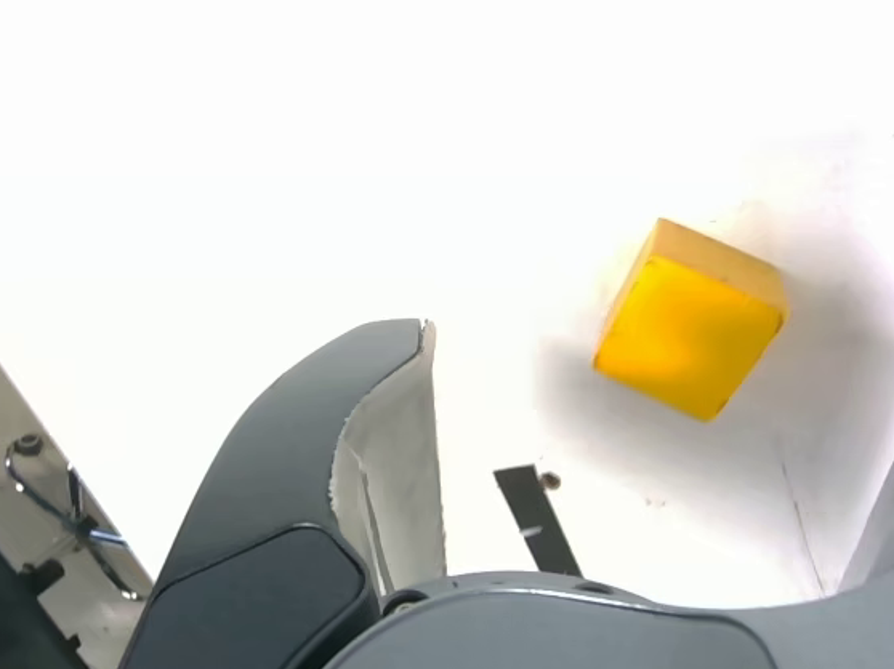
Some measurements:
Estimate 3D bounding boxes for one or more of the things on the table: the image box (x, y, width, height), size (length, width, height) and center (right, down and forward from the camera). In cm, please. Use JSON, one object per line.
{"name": "yellow cube", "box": [594, 219, 193, 202], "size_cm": [4.2, 4.1, 4.0], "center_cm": [7.4, -0.8, 19.7]}

